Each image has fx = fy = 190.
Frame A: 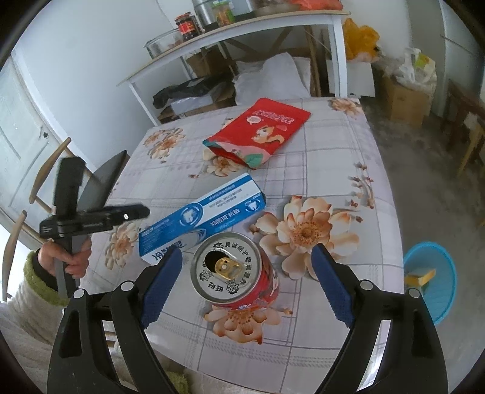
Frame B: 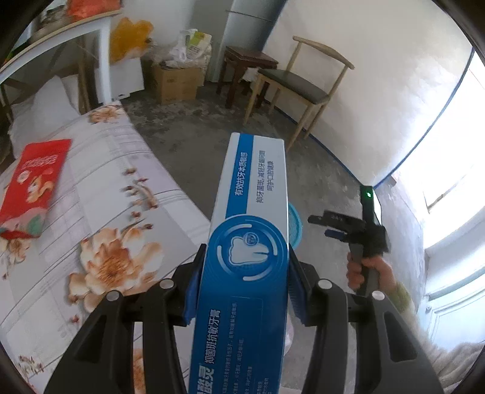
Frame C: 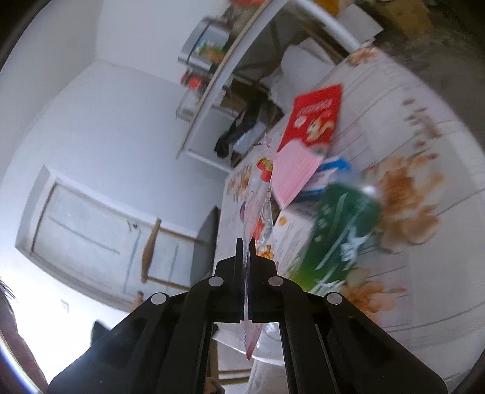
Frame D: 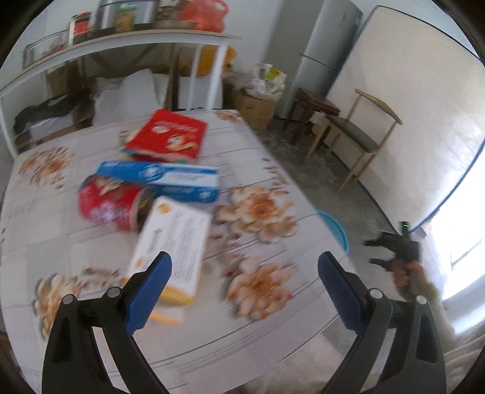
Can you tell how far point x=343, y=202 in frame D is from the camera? About 116.5 cm from the camera.
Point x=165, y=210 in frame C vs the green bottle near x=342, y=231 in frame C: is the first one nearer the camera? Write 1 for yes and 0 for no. 0
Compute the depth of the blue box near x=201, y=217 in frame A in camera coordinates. Depth: 23.4 cm.
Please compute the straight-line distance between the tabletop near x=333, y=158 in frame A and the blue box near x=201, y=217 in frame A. The distance is about 21.0 cm.
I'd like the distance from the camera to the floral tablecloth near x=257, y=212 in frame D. Around 29.3 cm.
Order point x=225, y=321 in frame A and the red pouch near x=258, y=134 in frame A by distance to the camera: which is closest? Going with point x=225, y=321 in frame A.
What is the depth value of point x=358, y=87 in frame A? Its depth is about 104.3 cm.
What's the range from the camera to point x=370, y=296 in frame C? It's 14.1 cm away.
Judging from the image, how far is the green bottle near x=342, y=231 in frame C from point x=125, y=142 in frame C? They're about 194.5 cm apart.
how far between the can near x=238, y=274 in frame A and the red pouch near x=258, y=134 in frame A Straight line: 27.8 cm.
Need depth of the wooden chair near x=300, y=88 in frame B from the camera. 83.2 cm or so.
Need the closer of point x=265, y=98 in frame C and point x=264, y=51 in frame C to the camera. Point x=265, y=98 in frame C, I think.
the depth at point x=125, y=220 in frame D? I'd estimate 18.0 cm.
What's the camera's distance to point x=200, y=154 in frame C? Maybe 123.7 cm.
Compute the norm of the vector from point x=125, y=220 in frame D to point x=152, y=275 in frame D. I get 13.1 cm.
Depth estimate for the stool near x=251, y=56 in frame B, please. The stool near x=251, y=56 in frame B sits about 92.9 cm away.
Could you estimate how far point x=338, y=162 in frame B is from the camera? About 127.5 cm from the camera.
